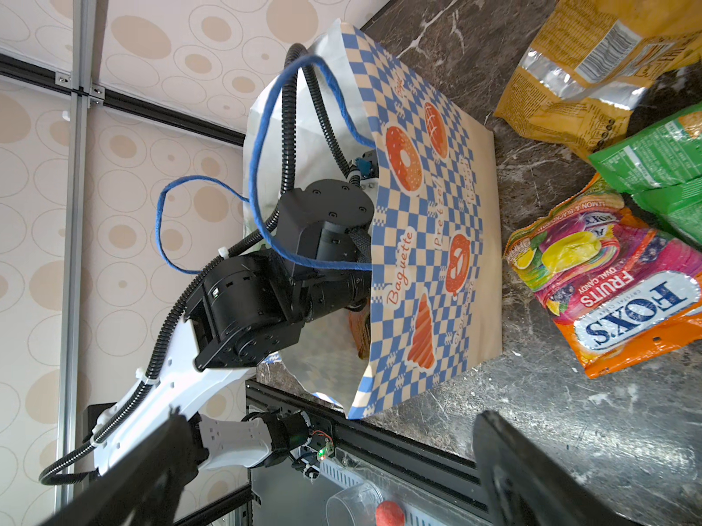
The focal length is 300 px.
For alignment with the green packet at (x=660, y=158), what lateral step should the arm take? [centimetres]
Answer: Estimate: 27.0cm to the right.
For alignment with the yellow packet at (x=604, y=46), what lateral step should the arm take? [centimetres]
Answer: Estimate: 25.7cm to the right.
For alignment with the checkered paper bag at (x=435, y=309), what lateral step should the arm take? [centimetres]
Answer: Estimate: 8.7cm to the right.
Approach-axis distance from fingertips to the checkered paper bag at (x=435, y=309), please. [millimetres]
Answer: Roughly 139mm ahead of the tips.
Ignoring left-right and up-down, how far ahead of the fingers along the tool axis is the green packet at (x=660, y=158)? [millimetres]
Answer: Roughly 186mm ahead of the tips.
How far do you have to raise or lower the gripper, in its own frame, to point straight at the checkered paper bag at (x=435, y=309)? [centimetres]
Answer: The gripper should go 5.7cm down.
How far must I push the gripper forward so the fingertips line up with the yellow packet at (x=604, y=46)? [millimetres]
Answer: 266mm from the fingertips.
